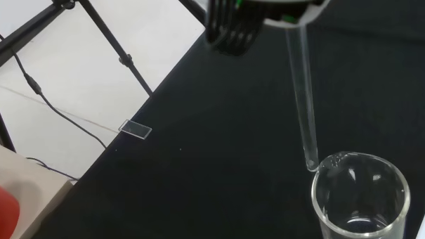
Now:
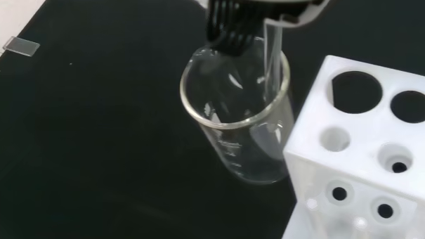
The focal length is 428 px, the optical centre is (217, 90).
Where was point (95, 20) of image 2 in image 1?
[199, 111]
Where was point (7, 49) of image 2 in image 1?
[122, 130]
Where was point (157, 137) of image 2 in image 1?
[262, 227]
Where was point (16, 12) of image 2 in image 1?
[82, 75]
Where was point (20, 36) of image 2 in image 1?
[133, 120]
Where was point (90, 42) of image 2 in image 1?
[196, 131]
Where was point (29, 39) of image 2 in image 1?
[142, 124]
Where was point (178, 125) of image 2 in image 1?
[282, 218]
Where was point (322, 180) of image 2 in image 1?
out of view
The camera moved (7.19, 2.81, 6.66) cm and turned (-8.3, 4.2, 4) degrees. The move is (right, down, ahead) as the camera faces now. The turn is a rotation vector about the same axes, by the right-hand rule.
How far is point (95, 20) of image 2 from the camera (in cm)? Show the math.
Same point in image 1: (199, 111)
Lens distortion: small
Corrected for the turn = (199, 111) rotated by (8.3, -4.2, -4) degrees = (167, 51)
Shift in x = 167 - 95 = 72 px
Pixels from centre = 167 - 217 = -50 px
Depth = (focal length * move right - pixels from centre * move ahead) / shift = (428 * 7.19 - (-50) * 6.66) / 72 = (3077.32 - (-333)) / 72 = 3410.32 / 72 = 47.4 cm
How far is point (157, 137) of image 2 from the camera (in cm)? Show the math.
Same point in image 1: (262, 227)
Lens distortion: small
Corrected for the turn = (262, 227) rotated by (8.3, -4.2, -4) degrees = (236, 158)
Shift in x = 236 - 157 = 79 px
Pixels from centre = 236 - 217 = 19 px
Depth = (focal length * move right - pixels from centre * move ahead) / shift = (428 * 7.19 - 19 * 6.66) / 79 = (3077.32 - 126.54) / 79 = 2950.78 / 79 = 37.4 cm
